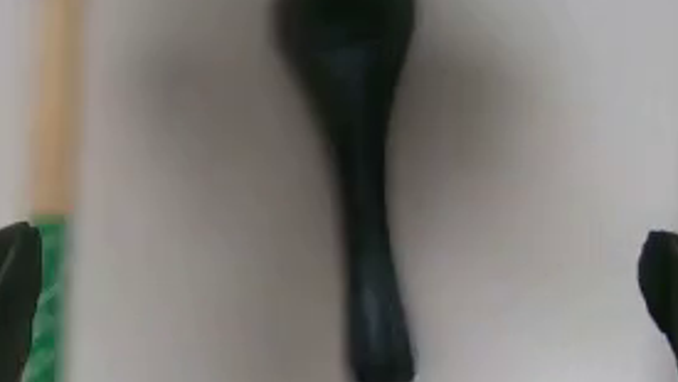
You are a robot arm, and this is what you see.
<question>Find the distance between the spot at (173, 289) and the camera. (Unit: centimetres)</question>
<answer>roughly 26.3 cm</answer>
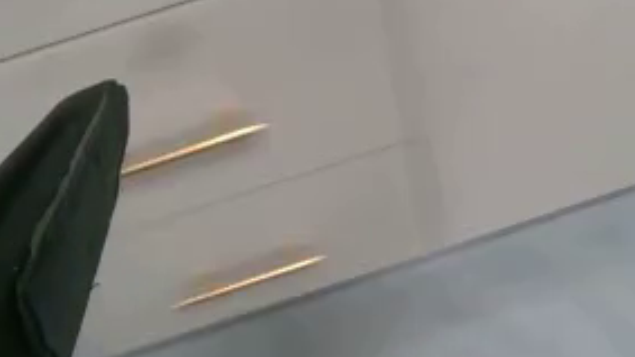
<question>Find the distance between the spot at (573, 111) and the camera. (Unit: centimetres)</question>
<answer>roughly 80.0 cm</answer>
